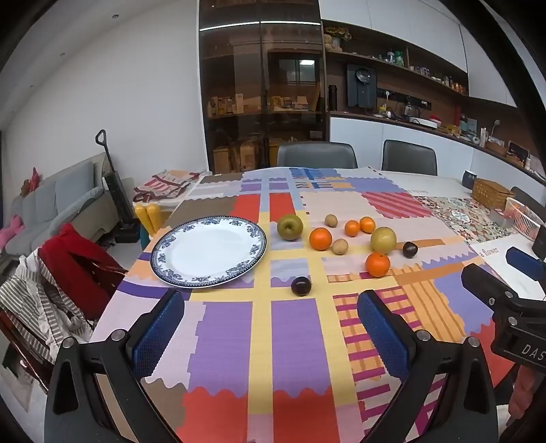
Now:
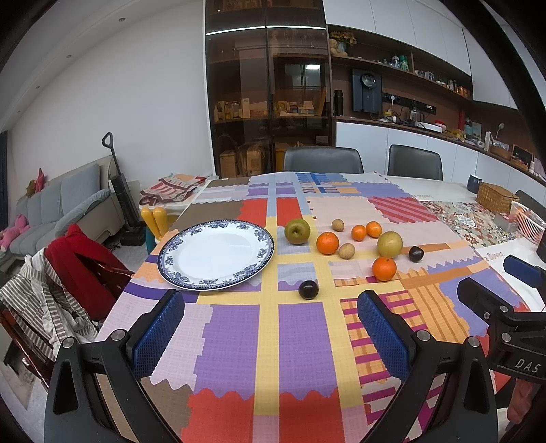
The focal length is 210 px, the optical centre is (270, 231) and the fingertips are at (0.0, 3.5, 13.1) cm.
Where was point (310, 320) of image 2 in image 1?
[303, 317]
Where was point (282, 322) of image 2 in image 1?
[275, 319]
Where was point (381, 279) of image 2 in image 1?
[375, 275]
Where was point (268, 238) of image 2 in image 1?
[261, 233]
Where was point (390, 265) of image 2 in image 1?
[384, 261]
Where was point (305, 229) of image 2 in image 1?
[298, 225]
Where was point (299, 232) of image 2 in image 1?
[291, 228]
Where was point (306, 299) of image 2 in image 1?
[299, 295]
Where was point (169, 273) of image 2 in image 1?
[162, 271]
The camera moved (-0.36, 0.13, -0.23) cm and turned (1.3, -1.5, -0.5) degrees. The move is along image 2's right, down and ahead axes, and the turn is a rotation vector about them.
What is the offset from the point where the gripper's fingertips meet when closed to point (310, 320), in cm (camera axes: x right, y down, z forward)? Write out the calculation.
Match in image 1: (303, 317)
Lens distortion: small
Without the rotation = (303, 317) rotated by (-1.3, 1.5, 0.5) degrees = (308, 323)
Shift in y = 323 - 320 = 3 px, too small to triangulate
Estimated depth ≈ 24.7 cm
Right of the camera ≈ 5.1 cm
Down from the camera ≈ 11.3 cm
Offset = (right, down, depth) - fingertips = (5.1, 11.3, 24.7) - (0.0, 3.5, 13.1) = (5.1, 7.8, 11.6) cm
If I closed now, would that point be between the fingertips? no
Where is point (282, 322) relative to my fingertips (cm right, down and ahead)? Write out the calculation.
Match in image 1: (275, 319)
Lens distortion: small
Without the rotation = (275, 319) rotated by (-1.3, 1.5, 0.5) degrees = (280, 325)
Shift in y = 325 - 322 = 3 px, too small to triangulate
Estimated depth ≈ 24.7 cm
Right of the camera ≈ 1.5 cm
Down from the camera ≈ 11.5 cm
Offset = (right, down, depth) - fingertips = (1.5, 11.5, 24.7) - (0.0, 3.5, 13.1) = (1.5, 8.0, 11.6) cm
If I closed now, would that point be between the fingertips? no
